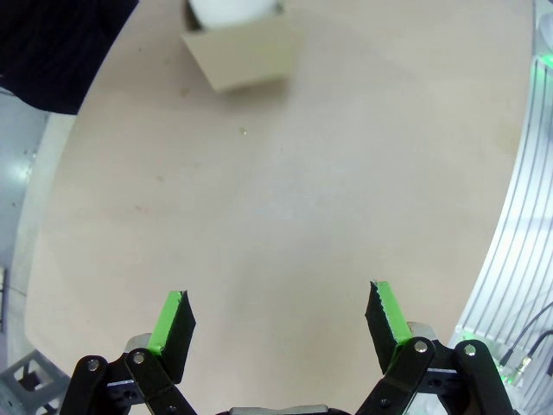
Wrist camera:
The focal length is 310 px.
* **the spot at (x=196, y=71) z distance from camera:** 37.6 centimeters
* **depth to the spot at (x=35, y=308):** 39.7 centimeters
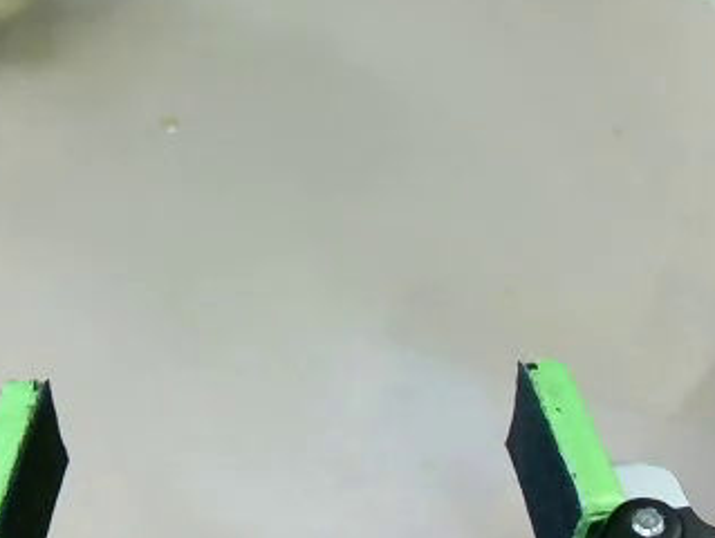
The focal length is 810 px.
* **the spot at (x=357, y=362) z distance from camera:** 29.0 centimeters
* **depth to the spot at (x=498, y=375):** 28.3 centimeters
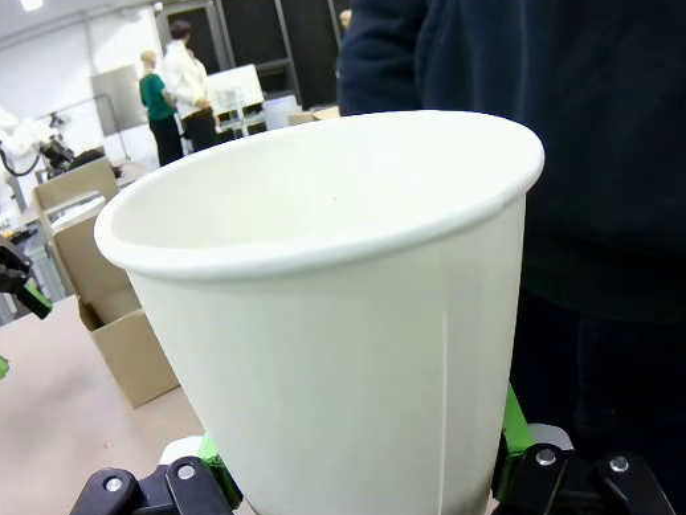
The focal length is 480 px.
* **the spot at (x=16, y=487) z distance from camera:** 32.8 centimeters
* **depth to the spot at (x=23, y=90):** 471.1 centimeters
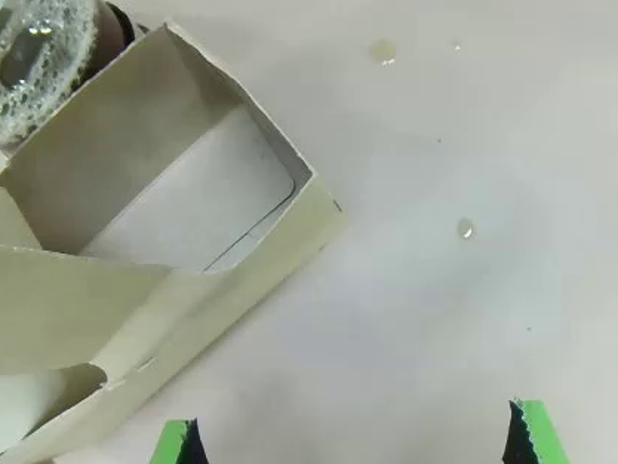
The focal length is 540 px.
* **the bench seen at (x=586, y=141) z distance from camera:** 23.0 centimeters
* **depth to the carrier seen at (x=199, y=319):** 21.4 centimeters
